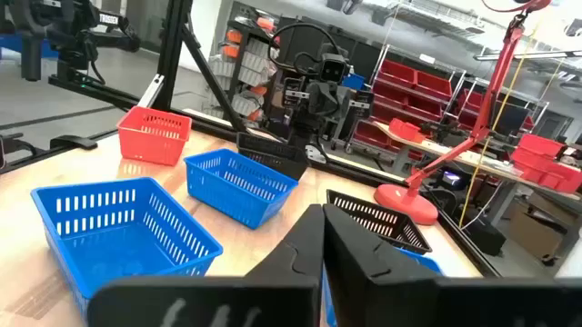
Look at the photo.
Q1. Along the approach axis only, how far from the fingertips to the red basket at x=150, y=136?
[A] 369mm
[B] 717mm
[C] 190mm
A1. A

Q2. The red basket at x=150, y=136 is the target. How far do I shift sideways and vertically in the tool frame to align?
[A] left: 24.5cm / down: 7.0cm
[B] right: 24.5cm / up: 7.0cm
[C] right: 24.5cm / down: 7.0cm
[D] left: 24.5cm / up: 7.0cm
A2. A

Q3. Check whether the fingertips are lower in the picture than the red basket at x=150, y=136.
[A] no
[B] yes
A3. B

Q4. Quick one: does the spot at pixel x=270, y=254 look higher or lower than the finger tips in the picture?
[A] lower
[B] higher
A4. A

